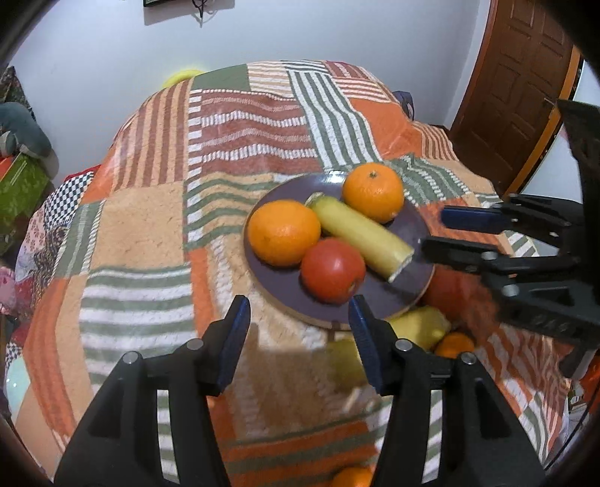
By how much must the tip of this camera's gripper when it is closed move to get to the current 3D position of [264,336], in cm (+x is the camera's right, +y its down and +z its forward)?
(-2.8, 4.0, 3.9)

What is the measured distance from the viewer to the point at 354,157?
34.0 centimetres

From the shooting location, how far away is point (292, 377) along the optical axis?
0.502 feet

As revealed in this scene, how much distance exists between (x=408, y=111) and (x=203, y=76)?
50.41 inches

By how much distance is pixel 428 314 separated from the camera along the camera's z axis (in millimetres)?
160

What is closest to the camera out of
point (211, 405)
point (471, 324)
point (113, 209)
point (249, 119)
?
point (211, 405)

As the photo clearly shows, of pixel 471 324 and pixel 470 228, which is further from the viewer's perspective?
pixel 471 324

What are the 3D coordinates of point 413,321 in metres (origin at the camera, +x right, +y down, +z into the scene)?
(0.087, 0.062, 0.155)

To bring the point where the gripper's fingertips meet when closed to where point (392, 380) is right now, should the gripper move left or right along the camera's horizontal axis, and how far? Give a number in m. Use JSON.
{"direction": "right", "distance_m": 0.031}

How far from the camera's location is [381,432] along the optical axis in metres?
0.121

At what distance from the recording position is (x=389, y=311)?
0.174 meters

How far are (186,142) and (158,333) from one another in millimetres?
261

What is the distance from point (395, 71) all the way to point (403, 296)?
1.617 metres

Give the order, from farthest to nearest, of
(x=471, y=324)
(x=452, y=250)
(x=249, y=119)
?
(x=249, y=119) → (x=471, y=324) → (x=452, y=250)

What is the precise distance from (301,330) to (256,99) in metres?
0.358

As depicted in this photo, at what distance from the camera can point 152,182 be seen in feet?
0.835

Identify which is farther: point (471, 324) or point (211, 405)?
point (471, 324)

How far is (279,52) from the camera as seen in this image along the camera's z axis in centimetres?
86.6

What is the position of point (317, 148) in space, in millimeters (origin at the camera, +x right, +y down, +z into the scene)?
(25, -144, 336)

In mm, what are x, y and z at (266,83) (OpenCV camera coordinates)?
(-68, -310, 371)

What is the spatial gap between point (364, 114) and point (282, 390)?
1.409 ft

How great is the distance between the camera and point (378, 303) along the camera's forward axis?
0.602 ft

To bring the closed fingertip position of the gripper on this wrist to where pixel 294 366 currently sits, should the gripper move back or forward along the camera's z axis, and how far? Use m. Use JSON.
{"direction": "forward", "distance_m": 0.028}

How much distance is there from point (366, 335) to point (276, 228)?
117 mm

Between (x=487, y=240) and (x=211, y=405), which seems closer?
(x=211, y=405)

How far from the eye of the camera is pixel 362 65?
3.452 feet

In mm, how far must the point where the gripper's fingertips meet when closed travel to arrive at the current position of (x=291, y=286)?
62
